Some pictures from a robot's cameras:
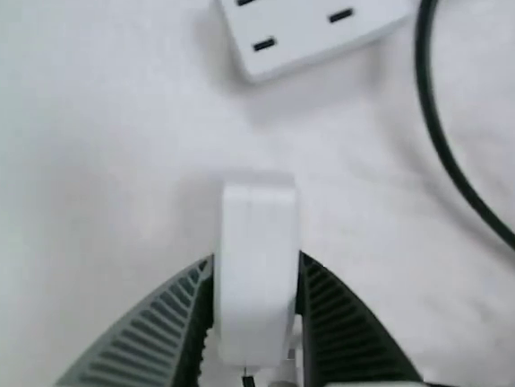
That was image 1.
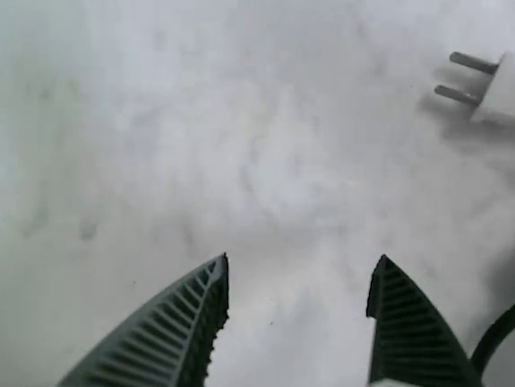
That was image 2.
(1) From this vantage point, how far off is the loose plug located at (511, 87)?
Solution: 12.9 cm
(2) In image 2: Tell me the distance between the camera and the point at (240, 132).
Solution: 14.0 cm
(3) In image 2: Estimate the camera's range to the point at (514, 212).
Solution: 13.3 cm
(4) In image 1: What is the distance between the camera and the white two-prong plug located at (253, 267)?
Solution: 10.8 cm
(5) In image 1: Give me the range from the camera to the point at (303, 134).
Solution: 12.0 cm
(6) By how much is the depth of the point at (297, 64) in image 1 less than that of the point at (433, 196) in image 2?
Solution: 2.4 cm
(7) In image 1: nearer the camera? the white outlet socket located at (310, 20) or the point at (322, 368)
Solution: the point at (322, 368)
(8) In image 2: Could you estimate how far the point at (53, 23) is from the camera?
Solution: 14.6 cm
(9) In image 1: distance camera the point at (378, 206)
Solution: 12.0 cm
